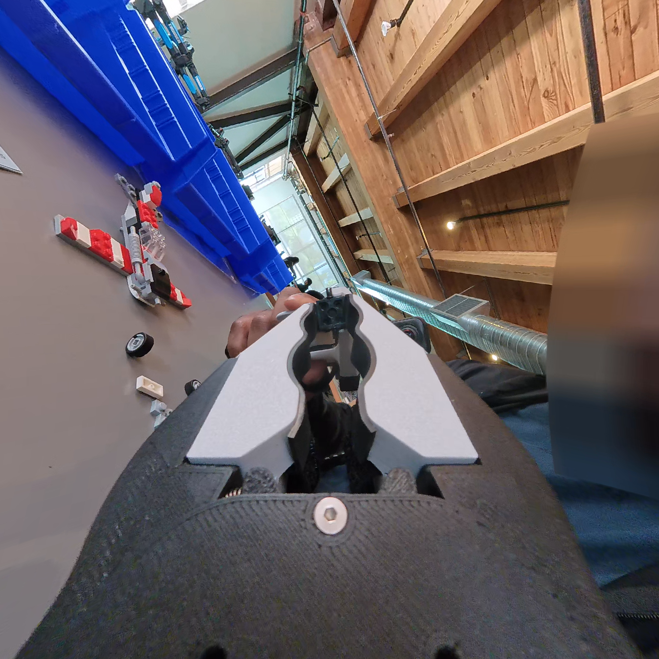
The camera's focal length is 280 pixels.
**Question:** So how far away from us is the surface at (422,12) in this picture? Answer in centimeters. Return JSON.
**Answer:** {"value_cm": 291.1}

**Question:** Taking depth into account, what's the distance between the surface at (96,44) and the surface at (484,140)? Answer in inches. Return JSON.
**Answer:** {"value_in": 146.6}

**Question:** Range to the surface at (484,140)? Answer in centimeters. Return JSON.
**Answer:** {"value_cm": 302.4}

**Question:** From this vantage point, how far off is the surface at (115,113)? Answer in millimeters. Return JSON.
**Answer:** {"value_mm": 271}

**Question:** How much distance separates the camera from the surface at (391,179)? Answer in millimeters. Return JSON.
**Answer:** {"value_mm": 4821}

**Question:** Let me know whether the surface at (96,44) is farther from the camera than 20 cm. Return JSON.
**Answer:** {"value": true}

